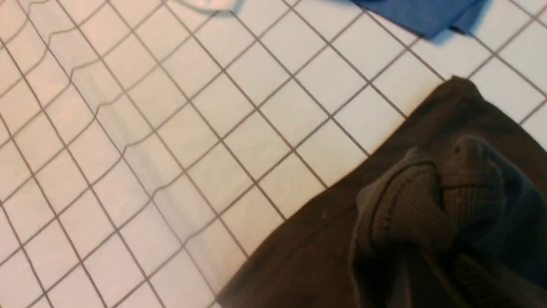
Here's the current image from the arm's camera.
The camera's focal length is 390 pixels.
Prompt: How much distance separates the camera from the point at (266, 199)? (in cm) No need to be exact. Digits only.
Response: 30

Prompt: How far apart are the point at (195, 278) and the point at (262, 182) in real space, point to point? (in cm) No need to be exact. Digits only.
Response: 9

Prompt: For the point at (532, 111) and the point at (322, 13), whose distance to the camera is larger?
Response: point at (322, 13)

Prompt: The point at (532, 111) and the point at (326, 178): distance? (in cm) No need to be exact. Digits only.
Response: 15

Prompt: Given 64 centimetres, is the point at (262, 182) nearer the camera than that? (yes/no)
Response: Yes

